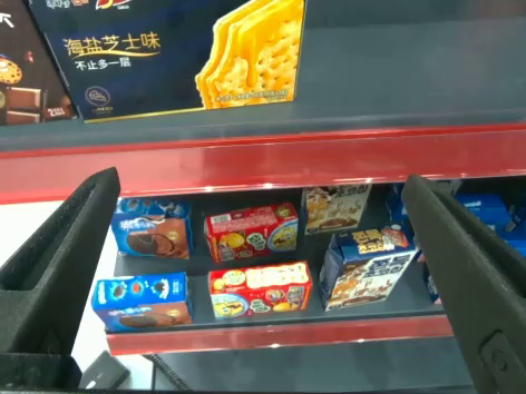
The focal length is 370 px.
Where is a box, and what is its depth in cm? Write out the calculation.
Pixel: (158, 57)
Endpoints: (57, 60), (298, 60)
Size in pixels = 298 − 57 = 241 px
Actual size ≈ 15.8 cm
Depth = focal length × actual size ÷ size in pixels = 370 × 15.8 ÷ 241 = 24.3 cm
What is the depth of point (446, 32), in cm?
34.2
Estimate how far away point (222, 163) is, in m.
0.270
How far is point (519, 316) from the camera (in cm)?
7.5
